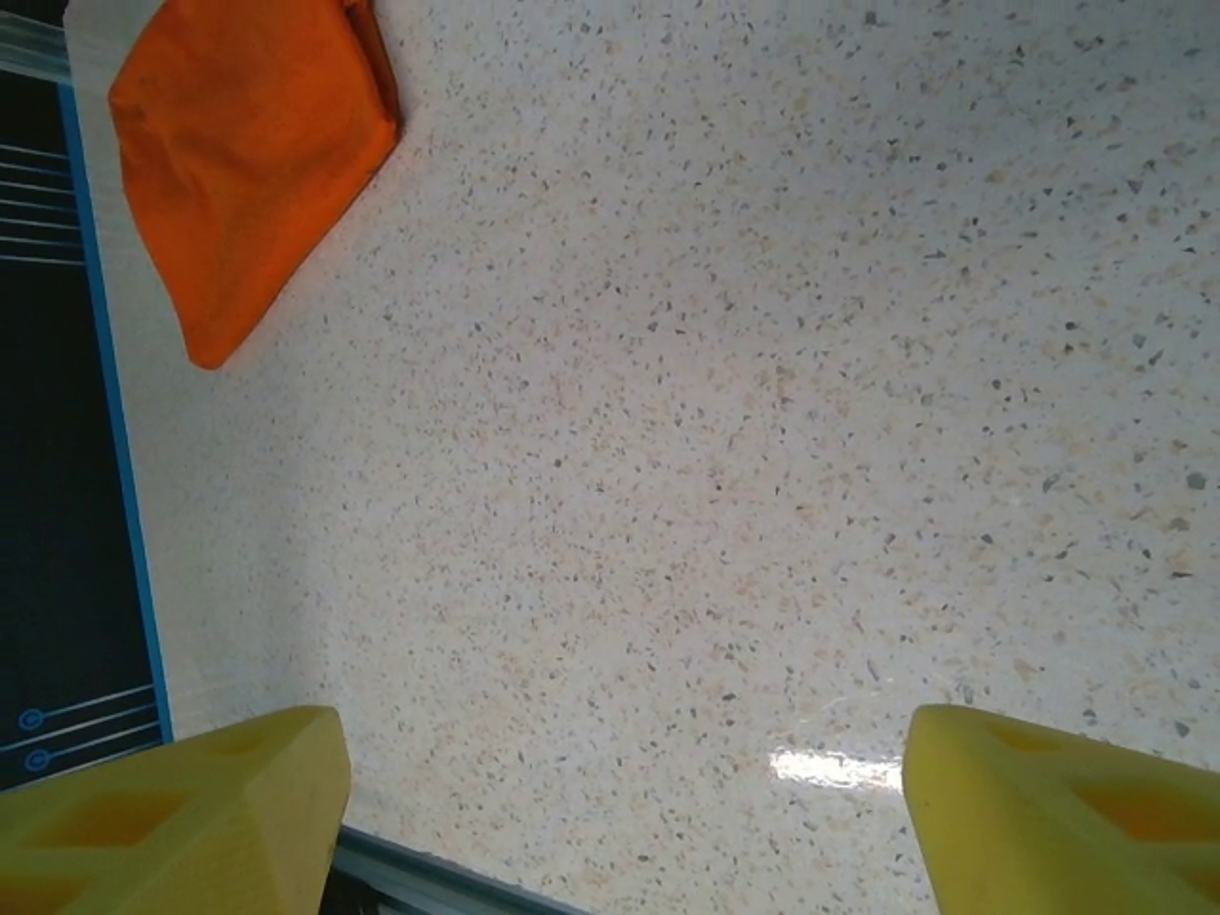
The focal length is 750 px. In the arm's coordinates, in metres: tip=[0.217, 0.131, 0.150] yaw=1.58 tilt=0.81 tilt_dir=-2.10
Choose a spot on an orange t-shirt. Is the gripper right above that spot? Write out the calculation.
Orange t-shirt: at (248, 153)
Where the gripper would land: (976, 560)
Offset right in the picture ≈ -0.387 m
Offset up in the picture ≈ 0.188 m
Picture right, in the arm's axes = (cos(yaw), sin(yaw)) = (cos(1.58), sin(1.58)) = (-0.009, 1.000)
Picture up, in the arm's axes = (-sin(yaw), cos(yaw)) = (-1.000, -0.009)
Move = offset right * picture right + offset up * picture up = -0.387 * (-0.009, 1.000) + 0.188 * (-1.000, -0.009) = (-0.185, -0.389) m
Goal = tip + move = (0.217, 0.131) + (-0.185, -0.389) = (0.032, -0.258) m
Distance to move = sqrt((-0.185)^2 + (-0.389)^2) = 0.431 m
Lined up (within 0.02 m)? 0.431 >= 0.02, so no
